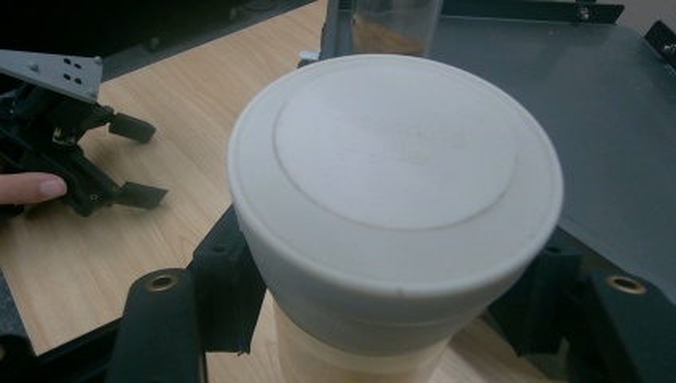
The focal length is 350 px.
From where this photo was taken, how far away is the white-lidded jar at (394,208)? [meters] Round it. 0.05
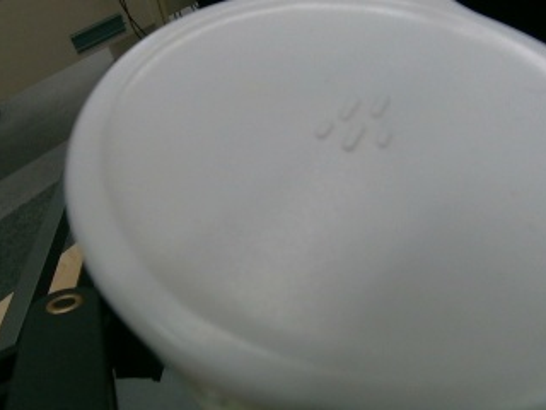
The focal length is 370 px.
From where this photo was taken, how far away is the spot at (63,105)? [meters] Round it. 1.77
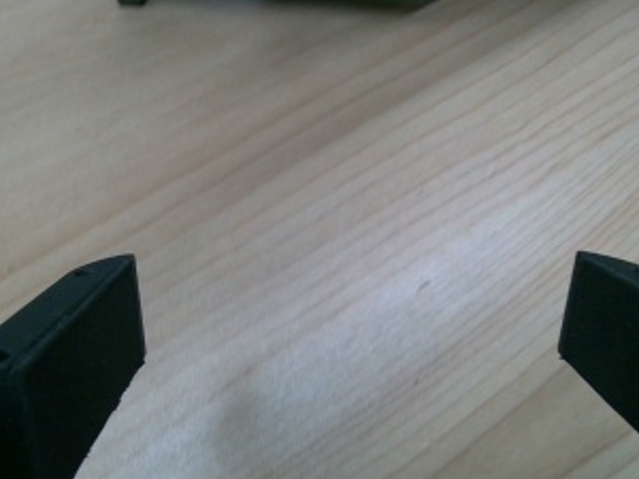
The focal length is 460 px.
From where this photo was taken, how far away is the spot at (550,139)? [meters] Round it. 0.20
